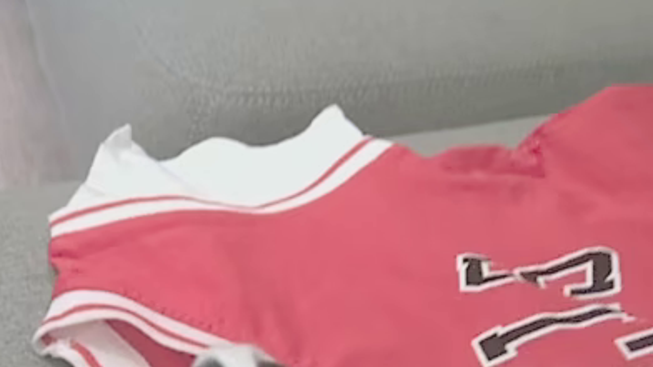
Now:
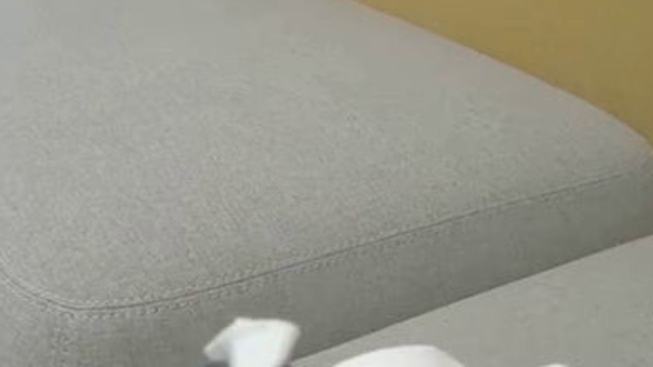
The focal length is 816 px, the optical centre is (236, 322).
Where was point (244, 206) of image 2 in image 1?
[370, 29]
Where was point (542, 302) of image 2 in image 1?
hidden
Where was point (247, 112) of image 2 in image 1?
out of view
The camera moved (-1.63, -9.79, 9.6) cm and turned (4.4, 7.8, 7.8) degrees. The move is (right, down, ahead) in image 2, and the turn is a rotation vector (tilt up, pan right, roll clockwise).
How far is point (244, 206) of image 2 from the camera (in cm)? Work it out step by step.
Same point in image 1: (370, 29)
Lens distortion: small
With the camera's turn undone = (370, 29) rotated by (-4.4, -7.8, -7.8) degrees = (221, 93)
Disparity in y = 93 - 206 = -113 px
Pixels from centre = 93 - 322 = -229 px
Depth = (focal length * move down - pixels from centre * move ahead) / disparity = (816 * (-9.79) - (-229) * 9.6) / (-113) = (-7988.64 - (-2198.4)) / (-113) = -5790.24 / (-113) = 51.2 cm
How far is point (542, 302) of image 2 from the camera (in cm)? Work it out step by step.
Same point in image 1: hidden, so can't triangulate
Depth ≈ 40.1 cm
